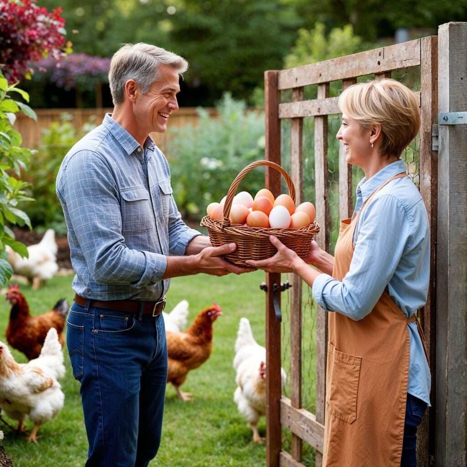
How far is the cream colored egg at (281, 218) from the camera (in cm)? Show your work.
Opposite edges: (279, 205), (279, 228)
True size ≈ 8.7 cm
Size in pixels = 228 - 205 = 23 px
Focal length ≈ 610 px
Distance from the camera = focal length · true size / size in pixels = 610 · 8.7 / 23 = 230.7 cm
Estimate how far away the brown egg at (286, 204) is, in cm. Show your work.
Opposite edges: (275, 198), (295, 208)
True size ≈ 8.9 cm
Size in pixels = √((295 - 275)² + (208 - 198)²) = 22 px
Distance from the camera = focal length · true size / size in pixels = 610 · 8.9 / 22 = 246.8 cm
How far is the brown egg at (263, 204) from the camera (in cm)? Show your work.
Opposite edges: (253, 201), (272, 208)
True size ≈ 7.9 cm
Size in pixels = √((272 - 253)² + (208 - 201)²) = 20 px
Distance from the camera = focal length · true size / size in pixels = 610 · 7.9 / 20 = 240.9 cm
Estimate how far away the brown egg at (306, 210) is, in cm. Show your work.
Opposite edges: (298, 205), (315, 218)
True size ≈ 8.5 cm
Size in pixels = √((315 - 298)² + (218 - 205)²) = 21 px
Distance from the camera = focal length · true size / size in pixels = 610 · 8.5 / 21 = 246.9 cm
